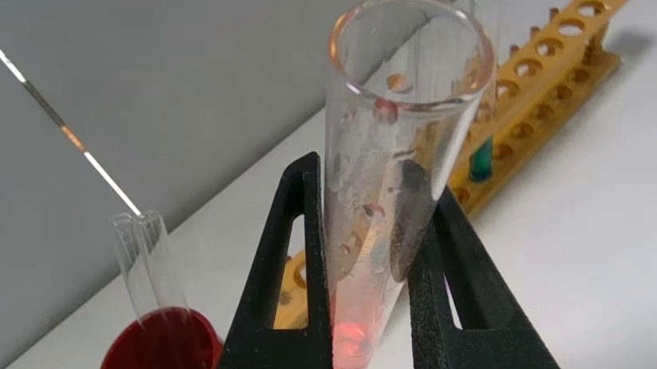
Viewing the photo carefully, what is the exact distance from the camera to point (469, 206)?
0.42 m

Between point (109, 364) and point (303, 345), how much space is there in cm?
30.1

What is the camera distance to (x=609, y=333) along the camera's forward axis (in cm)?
34.9

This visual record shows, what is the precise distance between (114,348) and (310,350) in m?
0.30

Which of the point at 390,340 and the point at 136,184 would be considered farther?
the point at 136,184

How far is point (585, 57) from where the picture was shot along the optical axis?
0.48 m

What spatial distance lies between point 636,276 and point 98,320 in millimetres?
441

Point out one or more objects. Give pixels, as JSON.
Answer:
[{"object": "empty clear tube", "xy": [144, 257]}]

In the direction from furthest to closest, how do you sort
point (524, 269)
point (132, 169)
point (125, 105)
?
point (132, 169)
point (125, 105)
point (524, 269)

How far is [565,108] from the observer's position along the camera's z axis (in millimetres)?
464

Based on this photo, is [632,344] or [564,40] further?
[564,40]

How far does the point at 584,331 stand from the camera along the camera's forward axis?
353 mm

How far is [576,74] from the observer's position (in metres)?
0.49

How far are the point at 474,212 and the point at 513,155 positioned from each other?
64mm

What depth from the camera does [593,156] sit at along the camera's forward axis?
1.447 feet

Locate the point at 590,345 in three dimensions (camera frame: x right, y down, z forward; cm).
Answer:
(17.5, 10.8, 34.7)

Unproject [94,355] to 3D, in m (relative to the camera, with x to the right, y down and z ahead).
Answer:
(-0.203, 0.149, 0.437)

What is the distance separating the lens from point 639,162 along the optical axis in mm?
426
